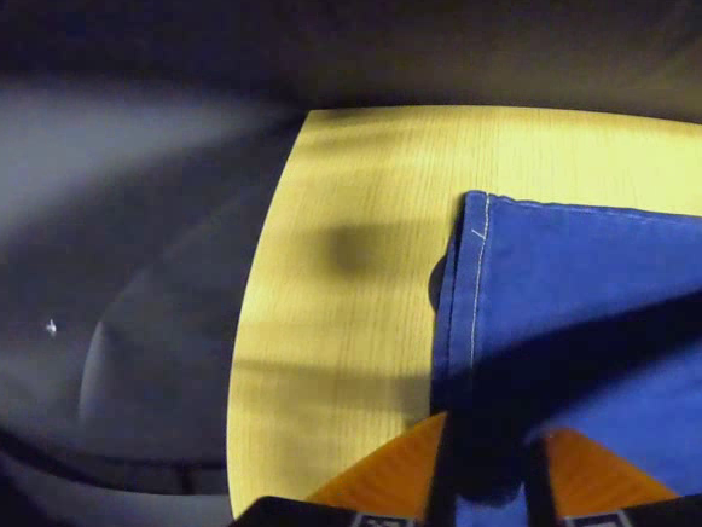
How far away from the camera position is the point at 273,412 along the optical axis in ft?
0.577

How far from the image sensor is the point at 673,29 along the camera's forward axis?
3.90 inches

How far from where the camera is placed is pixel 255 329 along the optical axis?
193 mm

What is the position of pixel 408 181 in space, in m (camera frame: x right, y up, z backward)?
(0.029, 0.048, -0.197)

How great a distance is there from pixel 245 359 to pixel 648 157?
0.248 meters

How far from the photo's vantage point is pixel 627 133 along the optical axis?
6.58 inches

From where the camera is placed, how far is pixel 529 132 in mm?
186

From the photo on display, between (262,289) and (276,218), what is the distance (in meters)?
0.044

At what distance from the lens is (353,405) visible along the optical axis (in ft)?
0.538

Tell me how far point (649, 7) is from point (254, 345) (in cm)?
25.9

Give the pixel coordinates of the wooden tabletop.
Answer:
[347,283]

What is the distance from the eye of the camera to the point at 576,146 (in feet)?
0.568

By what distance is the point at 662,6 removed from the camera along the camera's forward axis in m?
0.089

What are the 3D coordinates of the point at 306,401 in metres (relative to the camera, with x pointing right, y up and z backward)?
(-0.025, -0.072, -0.172)
